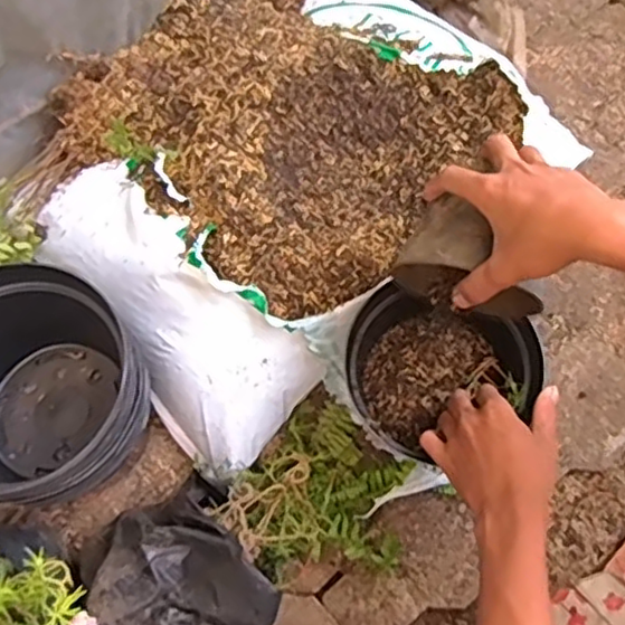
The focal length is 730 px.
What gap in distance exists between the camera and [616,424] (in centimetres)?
73.9

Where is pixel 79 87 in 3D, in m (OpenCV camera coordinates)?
(-0.235, -0.227, 0.747)

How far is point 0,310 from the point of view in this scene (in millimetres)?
656

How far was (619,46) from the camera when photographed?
35.09 inches

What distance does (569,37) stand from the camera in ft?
2.942

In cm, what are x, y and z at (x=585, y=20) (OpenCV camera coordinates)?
(34.5, -37.0, 90.6)

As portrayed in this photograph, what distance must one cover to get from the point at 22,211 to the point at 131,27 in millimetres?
217

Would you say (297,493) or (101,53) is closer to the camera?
(297,493)

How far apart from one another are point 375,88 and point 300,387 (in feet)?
1.034

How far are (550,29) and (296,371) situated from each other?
55.7 cm

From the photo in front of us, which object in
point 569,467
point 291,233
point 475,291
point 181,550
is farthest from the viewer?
point 569,467

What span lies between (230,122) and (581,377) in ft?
1.429

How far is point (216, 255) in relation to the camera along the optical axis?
66.3 cm

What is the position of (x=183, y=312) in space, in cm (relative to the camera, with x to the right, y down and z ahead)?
(-11.6, 0.0, 67.0)

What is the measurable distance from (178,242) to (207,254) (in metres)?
0.029

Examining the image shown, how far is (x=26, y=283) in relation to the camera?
0.590 metres

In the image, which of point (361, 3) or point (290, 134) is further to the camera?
point (361, 3)

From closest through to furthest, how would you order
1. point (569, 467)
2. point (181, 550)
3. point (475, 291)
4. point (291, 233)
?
point (475, 291) < point (181, 550) < point (291, 233) < point (569, 467)

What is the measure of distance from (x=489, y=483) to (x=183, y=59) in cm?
50.9

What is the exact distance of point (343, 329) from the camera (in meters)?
0.692

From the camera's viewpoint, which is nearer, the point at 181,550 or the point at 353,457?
the point at 181,550

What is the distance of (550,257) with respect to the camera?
1.510 feet

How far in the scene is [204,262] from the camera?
638 mm
